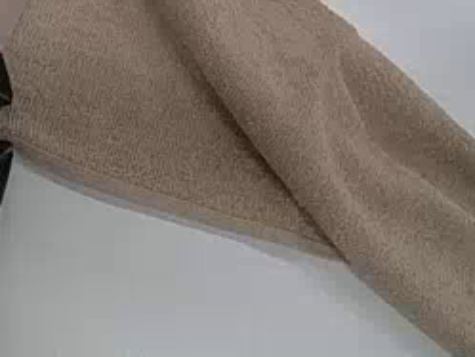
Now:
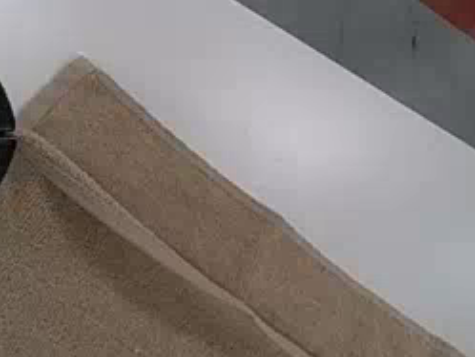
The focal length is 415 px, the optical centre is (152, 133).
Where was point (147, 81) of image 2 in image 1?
out of view
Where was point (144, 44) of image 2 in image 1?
out of view
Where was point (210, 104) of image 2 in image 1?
out of view
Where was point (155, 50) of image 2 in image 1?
out of view
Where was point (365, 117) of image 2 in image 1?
out of view
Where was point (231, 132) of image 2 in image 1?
out of view
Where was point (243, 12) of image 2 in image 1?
out of view
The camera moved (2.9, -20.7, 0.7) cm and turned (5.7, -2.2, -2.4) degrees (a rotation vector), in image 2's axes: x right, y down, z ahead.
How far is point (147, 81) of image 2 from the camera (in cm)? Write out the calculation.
Match in image 1: out of view, so can't triangulate
Depth ~ 32.5 cm
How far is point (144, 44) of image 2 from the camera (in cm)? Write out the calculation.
Match in image 1: out of view, so can't triangulate
Depth ~ 33.5 cm
